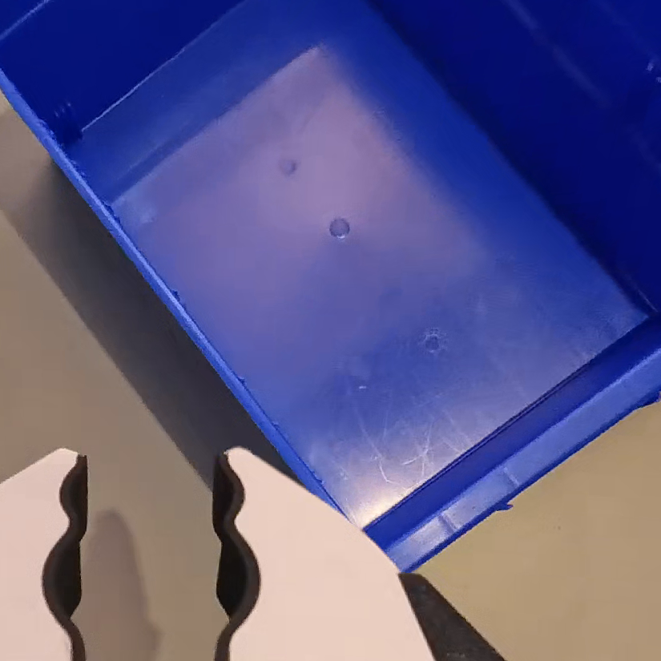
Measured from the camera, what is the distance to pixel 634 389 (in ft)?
1.029

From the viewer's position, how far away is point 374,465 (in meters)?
0.338

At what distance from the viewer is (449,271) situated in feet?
1.224

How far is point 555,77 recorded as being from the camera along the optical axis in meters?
0.358

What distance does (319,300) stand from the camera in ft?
1.177

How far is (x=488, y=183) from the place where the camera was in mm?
389

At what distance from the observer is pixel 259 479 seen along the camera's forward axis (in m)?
0.114

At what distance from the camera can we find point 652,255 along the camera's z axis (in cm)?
36.6
